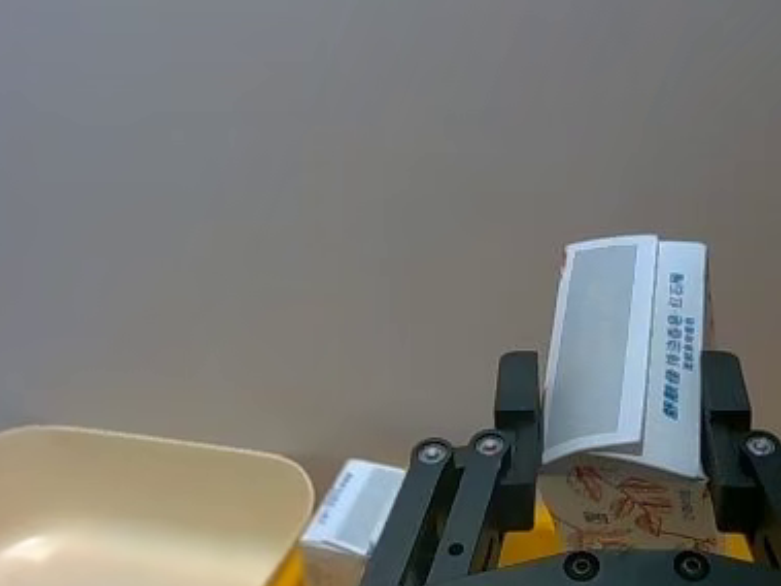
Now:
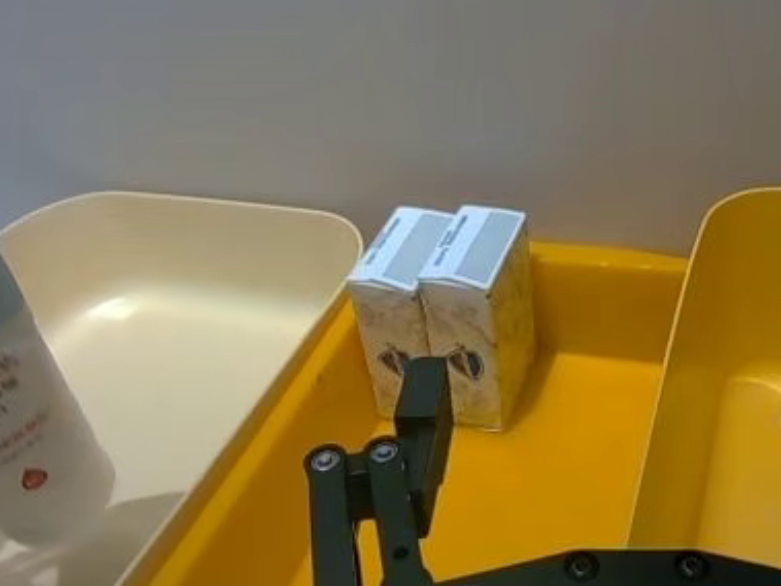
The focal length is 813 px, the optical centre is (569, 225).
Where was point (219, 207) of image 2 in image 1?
[159, 448]
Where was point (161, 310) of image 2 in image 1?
[79, 552]
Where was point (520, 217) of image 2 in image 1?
hidden
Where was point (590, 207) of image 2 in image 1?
hidden
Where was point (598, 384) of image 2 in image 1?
out of view
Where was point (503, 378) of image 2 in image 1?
out of view
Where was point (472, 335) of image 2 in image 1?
out of view
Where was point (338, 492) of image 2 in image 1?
on the gripper
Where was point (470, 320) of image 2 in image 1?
hidden
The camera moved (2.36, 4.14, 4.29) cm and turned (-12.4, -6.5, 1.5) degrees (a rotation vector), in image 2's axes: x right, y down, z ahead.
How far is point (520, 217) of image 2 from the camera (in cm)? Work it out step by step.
In image 1: hidden, so can't triangulate
Depth by eye ≈ 40.8 cm
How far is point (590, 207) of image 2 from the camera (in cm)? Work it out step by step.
In image 1: hidden, so can't triangulate
Depth by eye ≈ 42.5 cm
